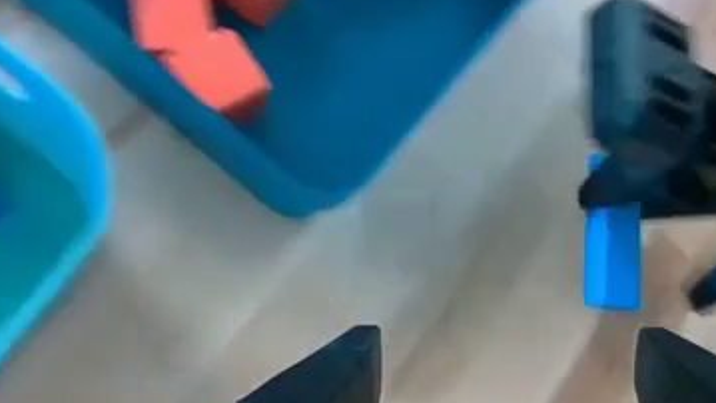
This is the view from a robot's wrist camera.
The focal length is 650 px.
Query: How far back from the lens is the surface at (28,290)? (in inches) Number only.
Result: 10.3
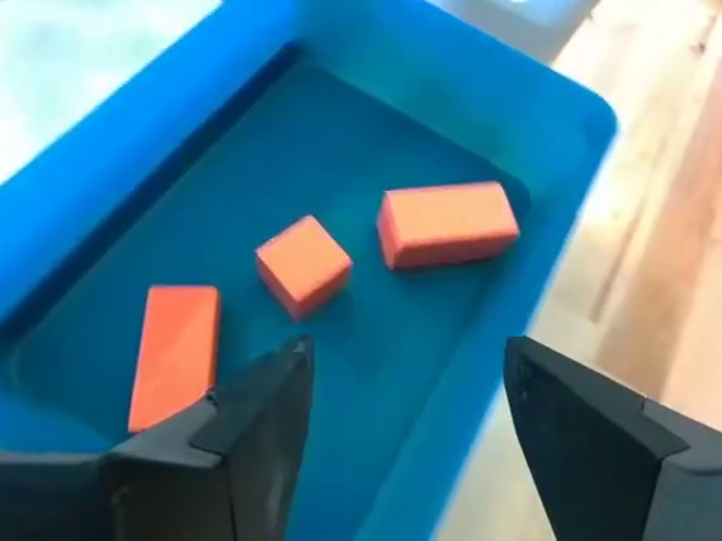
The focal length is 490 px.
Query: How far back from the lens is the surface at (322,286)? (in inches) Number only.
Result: 8.3
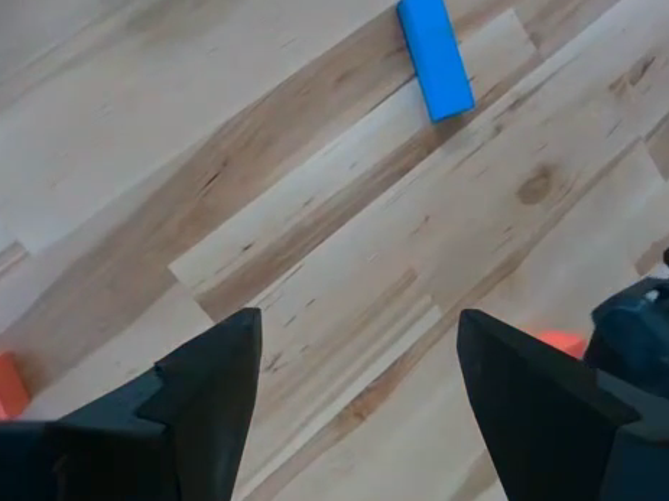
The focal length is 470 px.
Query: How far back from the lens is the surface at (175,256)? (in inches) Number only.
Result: 10.0
